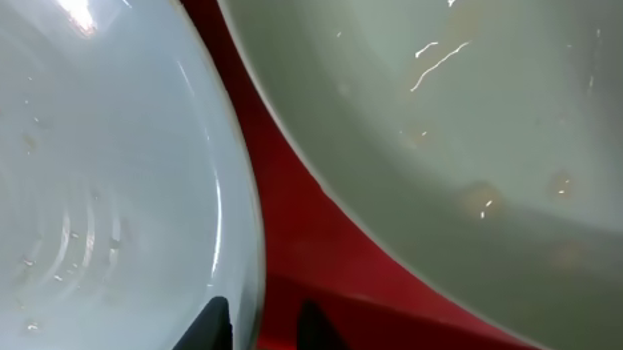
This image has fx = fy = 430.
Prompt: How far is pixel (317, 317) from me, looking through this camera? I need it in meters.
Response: Roughly 0.082 m from the viewpoint.

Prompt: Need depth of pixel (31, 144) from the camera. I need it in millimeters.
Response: Estimated at 105 mm.

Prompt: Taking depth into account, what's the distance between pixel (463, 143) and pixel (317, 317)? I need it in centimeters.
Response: ~4.7 cm

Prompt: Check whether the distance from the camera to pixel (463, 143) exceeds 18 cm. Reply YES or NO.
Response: NO

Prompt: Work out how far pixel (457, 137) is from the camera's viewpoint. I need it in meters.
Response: Roughly 0.095 m.

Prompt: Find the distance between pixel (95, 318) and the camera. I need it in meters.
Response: Close to 0.127 m.

